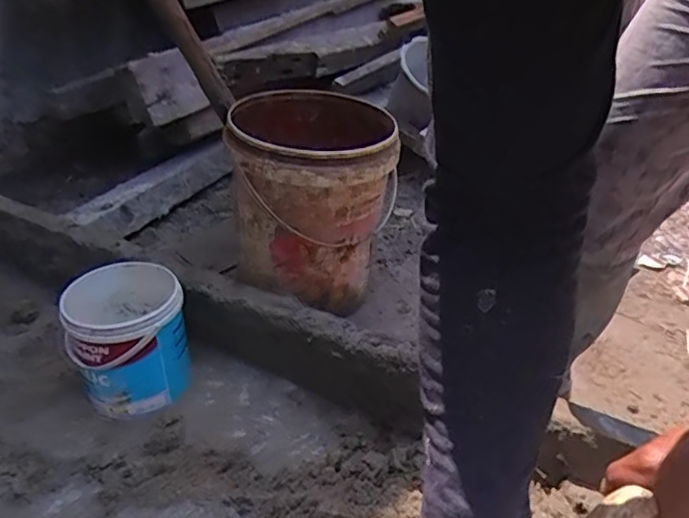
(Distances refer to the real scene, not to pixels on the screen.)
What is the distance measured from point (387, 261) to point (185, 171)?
0.589m

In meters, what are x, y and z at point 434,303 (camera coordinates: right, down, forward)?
(0.057, 0.028, 0.379)

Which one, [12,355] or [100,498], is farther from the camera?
[12,355]

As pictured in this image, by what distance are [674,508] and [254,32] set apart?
1698mm

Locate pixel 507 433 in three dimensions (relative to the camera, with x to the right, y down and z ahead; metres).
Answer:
(0.100, 0.107, 0.366)

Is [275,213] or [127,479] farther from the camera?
[275,213]

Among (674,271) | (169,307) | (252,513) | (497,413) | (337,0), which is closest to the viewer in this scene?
(497,413)

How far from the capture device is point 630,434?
781 mm

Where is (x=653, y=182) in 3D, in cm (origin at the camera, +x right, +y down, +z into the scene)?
(34.3, -8.5, 66.1)

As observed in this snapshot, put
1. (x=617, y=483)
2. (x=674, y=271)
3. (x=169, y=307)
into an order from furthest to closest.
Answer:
(x=674, y=271) → (x=169, y=307) → (x=617, y=483)

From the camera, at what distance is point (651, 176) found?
2.155 feet

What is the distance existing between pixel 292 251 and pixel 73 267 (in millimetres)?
482

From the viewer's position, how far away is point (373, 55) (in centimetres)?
189.8

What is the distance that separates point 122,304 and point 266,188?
315 millimetres

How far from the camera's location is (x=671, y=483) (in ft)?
1.509

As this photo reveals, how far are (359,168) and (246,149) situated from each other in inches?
7.71

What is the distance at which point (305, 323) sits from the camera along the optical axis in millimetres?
954

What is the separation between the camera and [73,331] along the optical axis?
0.893 meters

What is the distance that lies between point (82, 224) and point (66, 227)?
76 mm

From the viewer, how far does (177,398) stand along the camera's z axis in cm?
97.6

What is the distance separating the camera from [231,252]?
1.323 metres

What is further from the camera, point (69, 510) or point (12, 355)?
point (12, 355)

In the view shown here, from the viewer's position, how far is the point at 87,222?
4.210 ft
